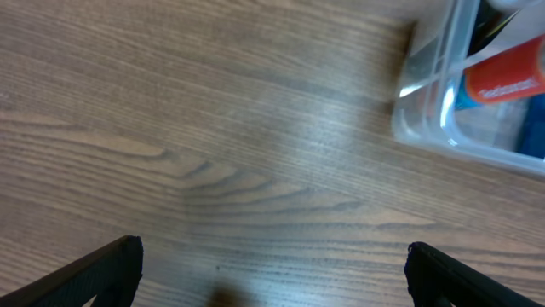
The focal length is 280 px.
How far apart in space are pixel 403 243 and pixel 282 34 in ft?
0.71

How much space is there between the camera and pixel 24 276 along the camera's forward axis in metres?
0.25

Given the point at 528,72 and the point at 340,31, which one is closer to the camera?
the point at 528,72

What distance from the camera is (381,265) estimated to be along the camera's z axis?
0.25 metres

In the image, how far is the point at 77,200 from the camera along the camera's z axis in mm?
252

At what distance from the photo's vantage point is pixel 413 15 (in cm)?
24.4

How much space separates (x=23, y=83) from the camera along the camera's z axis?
0.25 metres

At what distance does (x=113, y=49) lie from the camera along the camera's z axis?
9.85 inches

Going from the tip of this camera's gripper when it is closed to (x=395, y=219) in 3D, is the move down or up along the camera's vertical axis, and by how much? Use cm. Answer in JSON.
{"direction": "down", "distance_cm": 2.4}

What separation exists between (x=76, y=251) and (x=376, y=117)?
0.987 ft

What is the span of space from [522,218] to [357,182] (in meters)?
0.15

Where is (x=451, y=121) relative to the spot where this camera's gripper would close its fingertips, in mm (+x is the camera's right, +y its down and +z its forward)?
(97, -52, 53)

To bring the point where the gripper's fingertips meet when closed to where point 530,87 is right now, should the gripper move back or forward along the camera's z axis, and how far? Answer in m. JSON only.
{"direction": "forward", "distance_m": 0.037}

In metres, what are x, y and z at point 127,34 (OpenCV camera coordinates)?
(-0.134, -0.109, 0.250)

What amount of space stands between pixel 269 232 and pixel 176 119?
0.13 metres

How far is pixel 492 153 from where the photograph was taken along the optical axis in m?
0.15

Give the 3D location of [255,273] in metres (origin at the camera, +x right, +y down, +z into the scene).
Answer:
(-0.017, 0.107, 0.249)

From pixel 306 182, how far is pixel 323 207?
0.03m

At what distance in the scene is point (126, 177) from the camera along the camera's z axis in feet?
0.82

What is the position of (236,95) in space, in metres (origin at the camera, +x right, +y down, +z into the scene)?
(-0.034, -0.053, 0.248)

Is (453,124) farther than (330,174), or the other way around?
(330,174)

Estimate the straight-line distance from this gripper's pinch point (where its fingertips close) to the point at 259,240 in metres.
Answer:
0.16

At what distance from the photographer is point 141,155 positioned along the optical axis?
0.25 m

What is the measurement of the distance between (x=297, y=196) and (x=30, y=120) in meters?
0.26

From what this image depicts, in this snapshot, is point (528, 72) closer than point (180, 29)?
Yes
